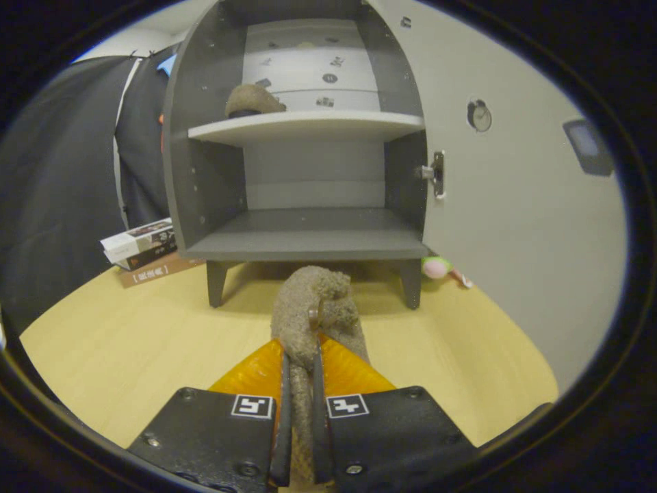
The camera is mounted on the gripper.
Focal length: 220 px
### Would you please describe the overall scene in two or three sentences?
A gripper with black and orange fingers is holding a fuzzy brownish-grey item in front of a small grey cabinet. The cabinet's door is open, and another brownish item rests on its white shelf. The cabinet stands on a light wooden surface, with some boxes to the left and dark fabric behind them.

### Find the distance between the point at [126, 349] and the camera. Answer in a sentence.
Its depth is about 19.0 cm.

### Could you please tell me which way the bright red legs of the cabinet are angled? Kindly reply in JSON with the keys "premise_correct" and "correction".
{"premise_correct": false, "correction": "The legs of the cabinet are dark grey, not bright red."}

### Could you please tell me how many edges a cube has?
A cube has 12 edges.

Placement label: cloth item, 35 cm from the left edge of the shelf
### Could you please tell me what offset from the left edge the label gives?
The label gives an offset of 35 cm from the left edge of the shelf.

